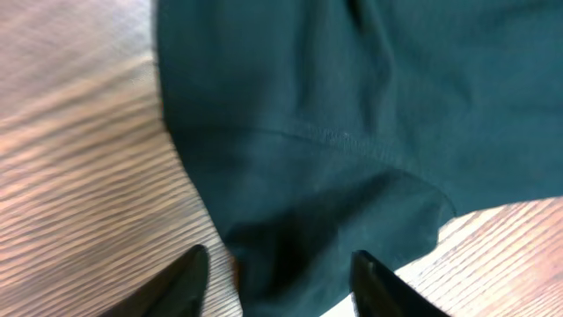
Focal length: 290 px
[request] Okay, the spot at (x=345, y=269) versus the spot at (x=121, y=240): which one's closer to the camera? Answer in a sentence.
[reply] In the comparison between the spot at (x=345, y=269) and the spot at (x=121, y=240), the closer to the camera is the spot at (x=121, y=240).
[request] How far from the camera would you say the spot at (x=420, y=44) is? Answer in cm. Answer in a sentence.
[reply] The distance between the lens and the spot at (x=420, y=44) is 16.1 cm.
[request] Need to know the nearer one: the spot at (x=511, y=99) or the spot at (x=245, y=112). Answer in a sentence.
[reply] For the spot at (x=511, y=99) versus the spot at (x=245, y=112), closer to the camera is the spot at (x=245, y=112).
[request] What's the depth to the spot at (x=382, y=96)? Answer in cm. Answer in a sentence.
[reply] The spot at (x=382, y=96) appears at a camera distance of 16.3 cm.
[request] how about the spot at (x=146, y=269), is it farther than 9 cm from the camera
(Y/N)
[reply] Y.
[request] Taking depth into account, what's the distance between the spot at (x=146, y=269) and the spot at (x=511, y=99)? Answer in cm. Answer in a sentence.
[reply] The straight-line distance between the spot at (x=146, y=269) and the spot at (x=511, y=99) is 24.7 cm.
